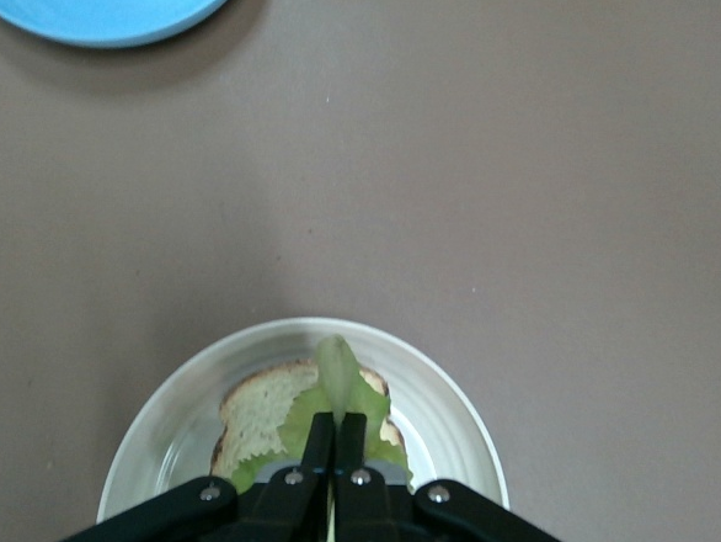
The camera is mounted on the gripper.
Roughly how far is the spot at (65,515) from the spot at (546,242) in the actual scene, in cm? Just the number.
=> 31.1
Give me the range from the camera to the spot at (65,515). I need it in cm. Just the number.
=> 24.8
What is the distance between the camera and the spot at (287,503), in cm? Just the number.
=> 10.8
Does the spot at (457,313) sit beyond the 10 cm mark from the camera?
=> Yes.
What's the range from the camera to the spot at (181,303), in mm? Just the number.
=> 278
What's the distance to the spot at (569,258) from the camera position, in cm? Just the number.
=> 29.6
